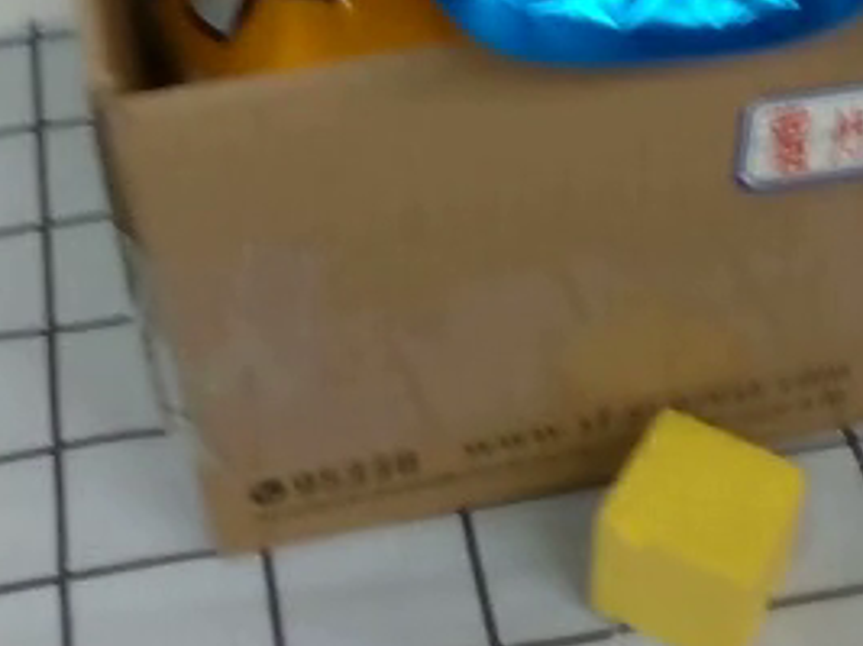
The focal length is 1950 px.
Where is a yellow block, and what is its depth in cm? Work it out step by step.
Position in the image: (699, 534)
Edges: (650, 638), (737, 436)
Span in pixels = sqrt((737 - 650)^2 + (638 - 436)^2) = 220 px
Actual span ≈ 5.1 cm
Depth = focal length * actual span / span in pixels = 1950 * 5.1 / 220 = 45.2 cm
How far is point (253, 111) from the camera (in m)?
0.361
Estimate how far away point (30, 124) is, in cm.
59.0
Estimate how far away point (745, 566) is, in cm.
41.9
